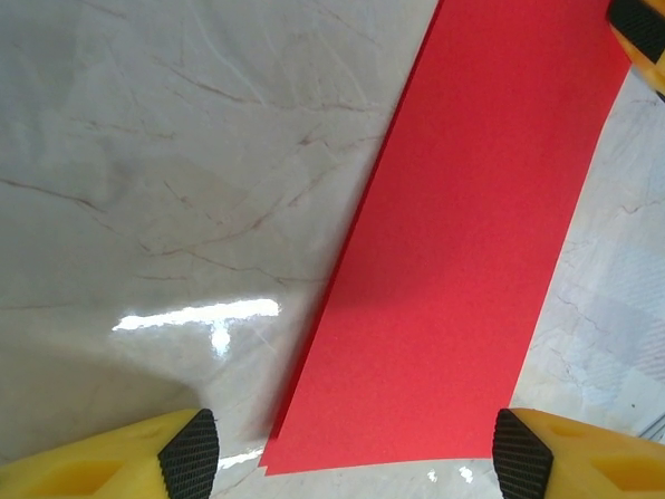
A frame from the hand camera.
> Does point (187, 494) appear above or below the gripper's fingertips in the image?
below
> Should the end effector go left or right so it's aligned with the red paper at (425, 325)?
right
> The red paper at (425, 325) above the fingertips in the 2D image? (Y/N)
Y
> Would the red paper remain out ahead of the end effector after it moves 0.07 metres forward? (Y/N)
N
